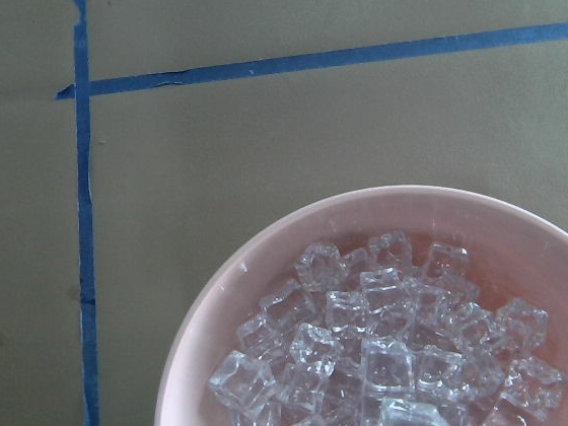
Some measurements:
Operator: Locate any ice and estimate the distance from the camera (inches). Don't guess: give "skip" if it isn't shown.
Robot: column 383, row 342, 9.3 in
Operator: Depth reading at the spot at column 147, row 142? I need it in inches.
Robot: 12.0 in
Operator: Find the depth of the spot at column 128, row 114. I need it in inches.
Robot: 12.1 in
